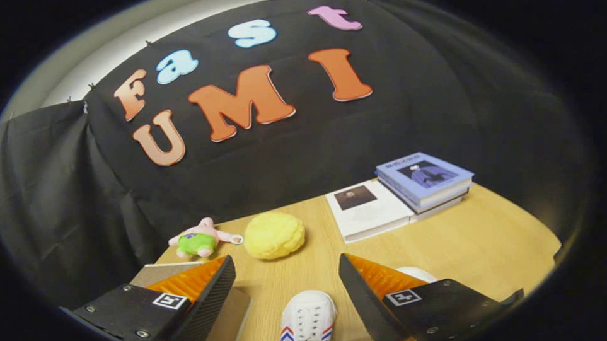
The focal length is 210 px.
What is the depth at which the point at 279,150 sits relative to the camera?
2.786 ft

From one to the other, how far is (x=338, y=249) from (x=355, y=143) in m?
0.548

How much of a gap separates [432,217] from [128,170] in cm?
135.3

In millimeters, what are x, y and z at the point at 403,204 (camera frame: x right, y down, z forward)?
(252, 92, 472)

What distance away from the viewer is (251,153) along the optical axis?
850 millimetres

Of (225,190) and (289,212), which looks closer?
(289,212)

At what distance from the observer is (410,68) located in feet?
2.449

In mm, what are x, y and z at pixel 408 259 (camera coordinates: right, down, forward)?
(203, 185, 319)

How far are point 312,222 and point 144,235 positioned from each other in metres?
0.988

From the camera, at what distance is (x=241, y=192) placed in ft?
2.955

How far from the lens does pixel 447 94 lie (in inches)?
30.13

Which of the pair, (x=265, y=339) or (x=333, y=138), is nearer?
(x=265, y=339)

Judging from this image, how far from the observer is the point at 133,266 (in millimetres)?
740

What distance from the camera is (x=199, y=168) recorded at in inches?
34.05

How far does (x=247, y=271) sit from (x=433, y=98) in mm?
1071

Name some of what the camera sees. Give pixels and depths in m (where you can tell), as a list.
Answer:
- flat white book (365,208): 0.524 m
- pink plush (202,239): 0.537 m
- bench (469,248)
- box (220,323): 0.221 m
- yellow puff (274,236): 0.429 m
- shoe (309,329): 0.202 m

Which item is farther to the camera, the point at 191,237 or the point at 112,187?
the point at 112,187

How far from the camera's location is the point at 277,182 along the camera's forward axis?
0.887m
